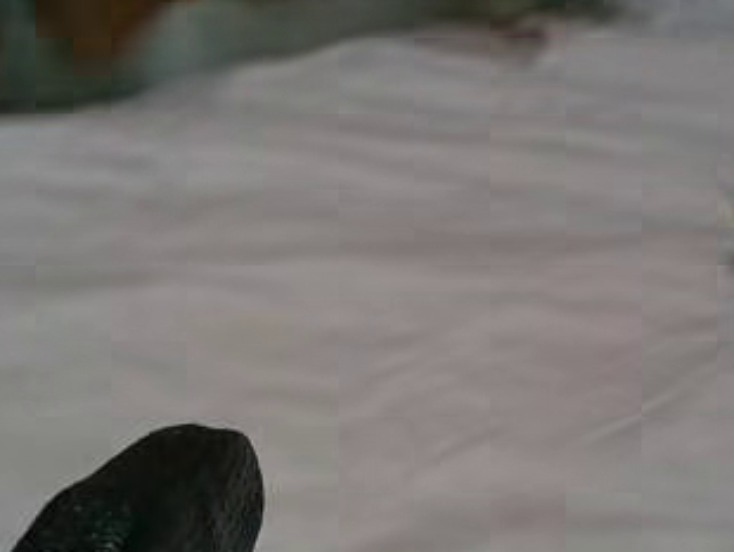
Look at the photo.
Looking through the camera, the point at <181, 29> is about 38.5in away.
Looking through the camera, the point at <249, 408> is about 22.1in away.
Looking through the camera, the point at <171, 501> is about 3.2in away.
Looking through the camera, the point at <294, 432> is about 21.3in away.
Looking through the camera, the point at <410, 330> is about 24.4in away.
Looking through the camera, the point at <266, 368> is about 23.4in away.
